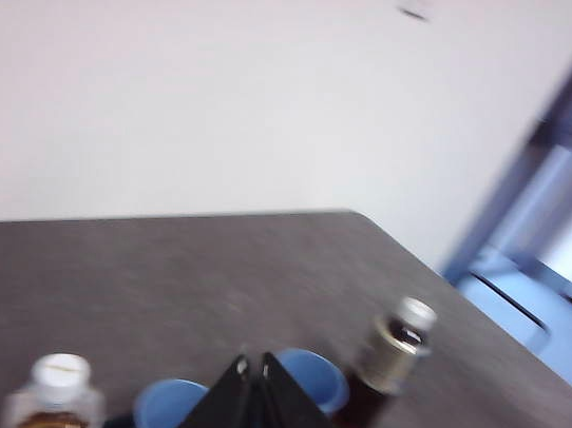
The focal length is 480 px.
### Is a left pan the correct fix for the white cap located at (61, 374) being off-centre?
yes

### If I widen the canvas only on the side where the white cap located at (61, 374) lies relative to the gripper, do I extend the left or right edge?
left

